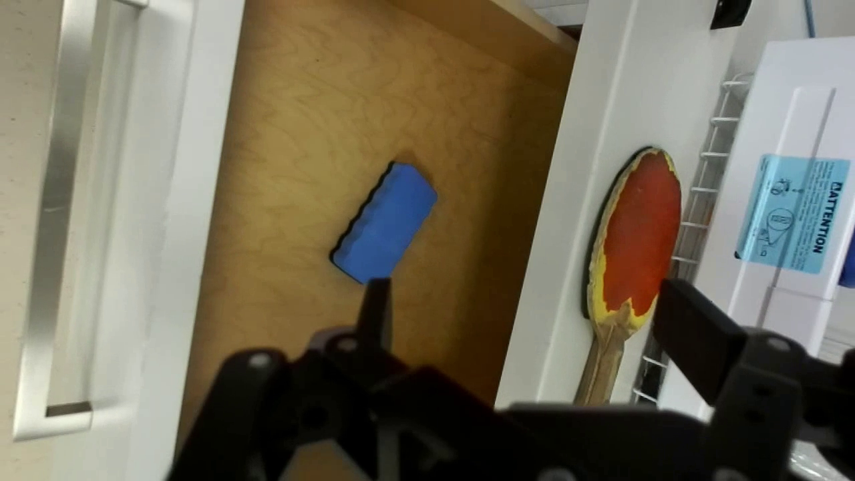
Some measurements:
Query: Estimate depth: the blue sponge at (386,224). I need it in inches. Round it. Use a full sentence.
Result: The blue sponge at (386,224) has a depth from the camera of 16 in.
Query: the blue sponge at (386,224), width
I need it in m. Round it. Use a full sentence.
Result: The true width of the blue sponge at (386,224) is 0.05 m.
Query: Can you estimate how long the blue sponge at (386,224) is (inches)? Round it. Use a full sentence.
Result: Physically, the blue sponge at (386,224) is about 4 in in length.
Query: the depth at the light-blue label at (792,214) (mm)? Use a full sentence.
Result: The light-blue label at (792,214) is at a depth of 416 mm.
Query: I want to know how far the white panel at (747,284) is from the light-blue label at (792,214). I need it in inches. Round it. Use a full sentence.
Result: From the white panel at (747,284) to the light-blue label at (792,214) it is 3 in.
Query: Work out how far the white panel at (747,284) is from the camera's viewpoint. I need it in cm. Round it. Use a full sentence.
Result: The white panel at (747,284) has a depth from the camera of 43 cm.
